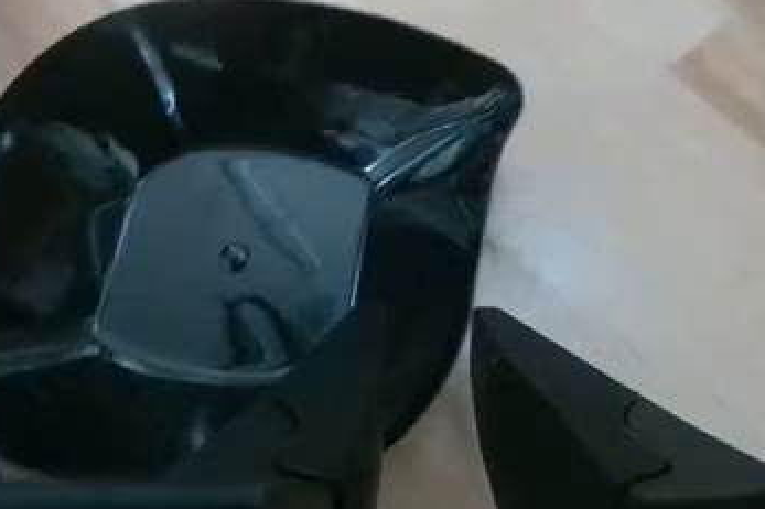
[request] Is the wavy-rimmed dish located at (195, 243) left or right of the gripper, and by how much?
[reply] left 0.038 meters
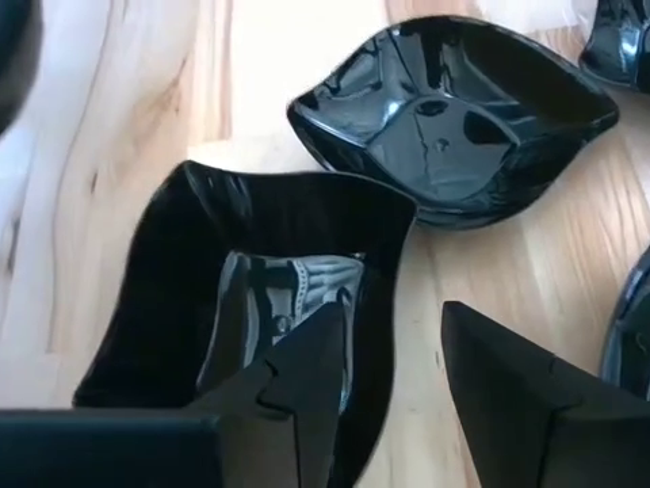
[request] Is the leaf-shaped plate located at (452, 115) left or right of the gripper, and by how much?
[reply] right 0.028 meters
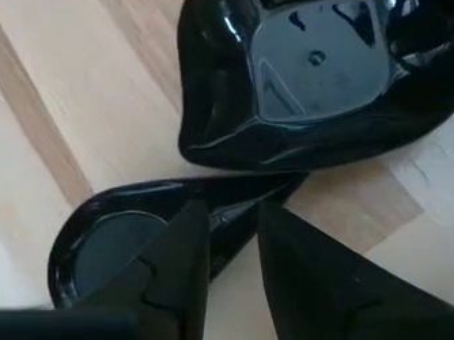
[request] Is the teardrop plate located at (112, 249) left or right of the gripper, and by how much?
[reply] left 0.035 meters
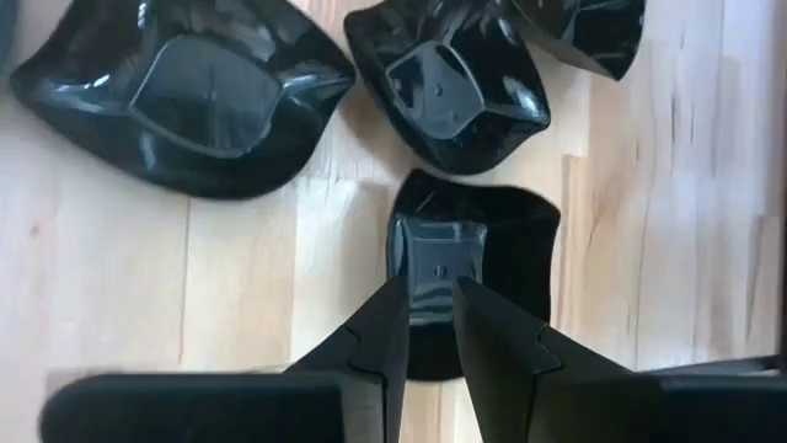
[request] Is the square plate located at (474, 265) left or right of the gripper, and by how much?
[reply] right 0.027 meters
